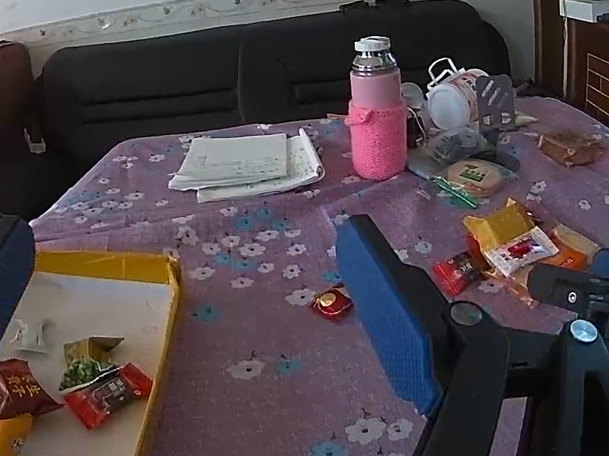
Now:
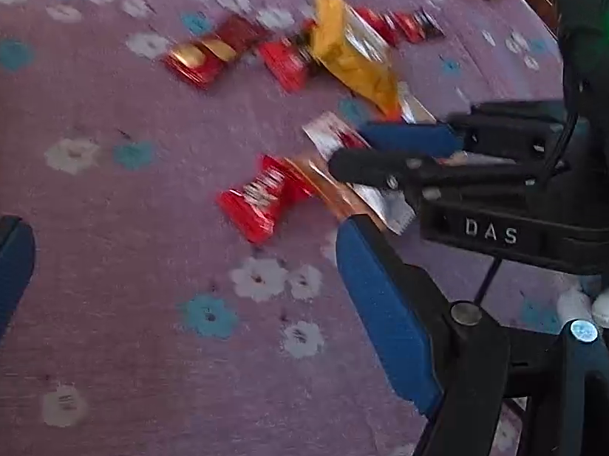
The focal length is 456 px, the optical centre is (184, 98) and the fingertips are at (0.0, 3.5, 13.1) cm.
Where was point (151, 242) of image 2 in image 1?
[295, 414]
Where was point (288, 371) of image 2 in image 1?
out of view
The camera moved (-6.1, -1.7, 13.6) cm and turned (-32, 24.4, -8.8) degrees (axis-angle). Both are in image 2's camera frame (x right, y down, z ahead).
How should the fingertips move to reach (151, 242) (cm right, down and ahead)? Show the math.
In image 1: (295, 414)
Lens distortion: too large to triangulate
Estimated depth ≈ 20.3 cm
Right of the camera ≈ -1.6 cm
Down from the camera ≈ 6.7 cm
Offset = (right, down, depth) - fingertips = (-1.6, 6.7, 20.3) - (0.0, 3.5, 13.1) = (-1.6, 3.2, 7.2) cm
Between the fingers? no
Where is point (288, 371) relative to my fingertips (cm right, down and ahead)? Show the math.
In image 1: out of view, so can't triangulate
Estimated depth ≈ 16.9 cm
Right of the camera ≈ 4.5 cm
Down from the camera ≈ 11.9 cm
Offset = (right, down, depth) - fingertips = (4.5, 11.9, 16.9) - (0.0, 3.5, 13.1) = (4.5, 8.4, 3.8) cm
Between the fingers? no
